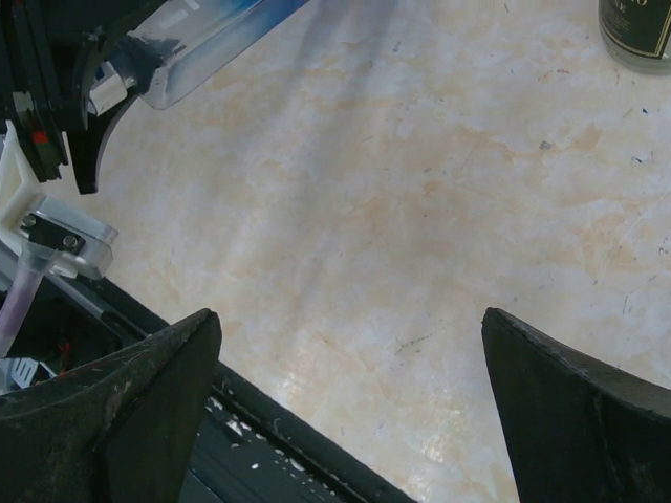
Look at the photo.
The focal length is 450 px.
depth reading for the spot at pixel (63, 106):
20.3 cm
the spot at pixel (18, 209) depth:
21.5 cm
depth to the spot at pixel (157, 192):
48.5 cm
